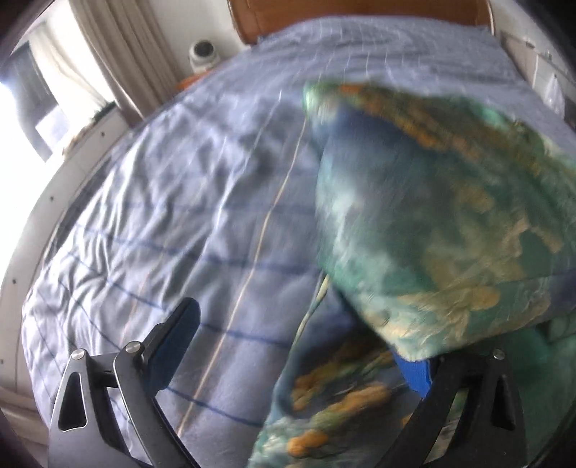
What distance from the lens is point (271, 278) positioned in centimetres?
14.0

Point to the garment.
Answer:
(450,223)

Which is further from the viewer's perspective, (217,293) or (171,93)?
(171,93)

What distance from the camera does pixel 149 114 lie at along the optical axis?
1.322m

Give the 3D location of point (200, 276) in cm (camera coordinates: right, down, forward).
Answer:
(-6.3, 2.8, 15.2)

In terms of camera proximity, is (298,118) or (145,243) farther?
(298,118)

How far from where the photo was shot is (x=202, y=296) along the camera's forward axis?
14.2cm

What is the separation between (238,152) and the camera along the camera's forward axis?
9.05 inches

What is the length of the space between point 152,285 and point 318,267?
133mm

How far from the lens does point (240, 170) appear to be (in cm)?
21.1

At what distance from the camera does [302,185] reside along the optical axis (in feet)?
0.590

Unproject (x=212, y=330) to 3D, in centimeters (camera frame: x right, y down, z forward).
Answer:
(-4.7, 5.8, 12.7)

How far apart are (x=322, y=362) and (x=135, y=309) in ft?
0.493

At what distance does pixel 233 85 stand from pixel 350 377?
55.5 cm

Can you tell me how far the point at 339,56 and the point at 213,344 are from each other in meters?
0.675

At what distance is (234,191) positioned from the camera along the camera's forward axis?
19.6 cm

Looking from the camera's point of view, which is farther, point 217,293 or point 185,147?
point 185,147

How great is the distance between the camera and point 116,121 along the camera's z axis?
116.9 centimetres
